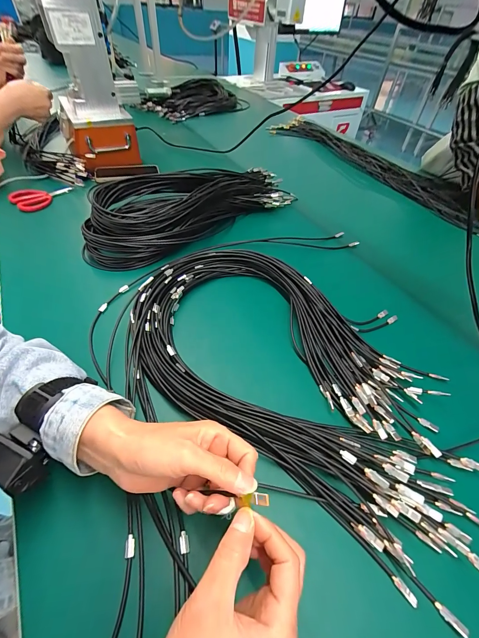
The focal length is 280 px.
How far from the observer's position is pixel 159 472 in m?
0.20

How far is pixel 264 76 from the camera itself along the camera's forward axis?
7.228 ft

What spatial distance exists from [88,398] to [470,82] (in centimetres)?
104.5

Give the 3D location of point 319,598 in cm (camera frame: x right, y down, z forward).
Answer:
(7.1, 24.7, 24.3)

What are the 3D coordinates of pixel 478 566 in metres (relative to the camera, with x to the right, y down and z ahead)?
(0.223, 0.231, 0.256)

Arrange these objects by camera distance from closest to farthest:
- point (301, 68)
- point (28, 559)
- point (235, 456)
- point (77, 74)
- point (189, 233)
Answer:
point (235, 456) < point (28, 559) < point (189, 233) < point (77, 74) < point (301, 68)

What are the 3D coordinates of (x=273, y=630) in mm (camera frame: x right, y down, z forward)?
(19, 172, 152)

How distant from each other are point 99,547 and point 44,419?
0.15 metres

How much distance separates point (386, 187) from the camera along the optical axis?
33.94 inches

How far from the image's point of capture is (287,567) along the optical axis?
0.17 m

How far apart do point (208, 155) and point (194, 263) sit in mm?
617

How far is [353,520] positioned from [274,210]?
0.63 m

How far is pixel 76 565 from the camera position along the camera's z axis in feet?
0.88

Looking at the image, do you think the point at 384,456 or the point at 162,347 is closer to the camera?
the point at 384,456

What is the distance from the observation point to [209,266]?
514 millimetres

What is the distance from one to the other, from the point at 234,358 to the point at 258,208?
1.287 ft

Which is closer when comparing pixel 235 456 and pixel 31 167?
pixel 235 456

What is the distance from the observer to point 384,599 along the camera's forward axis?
0.24 metres

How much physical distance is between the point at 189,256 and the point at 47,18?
0.66 metres

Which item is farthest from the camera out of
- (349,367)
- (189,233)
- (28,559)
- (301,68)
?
(301,68)

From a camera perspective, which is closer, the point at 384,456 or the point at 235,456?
the point at 235,456

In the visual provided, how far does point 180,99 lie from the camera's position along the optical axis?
122.3cm

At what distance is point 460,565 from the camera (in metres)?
0.25
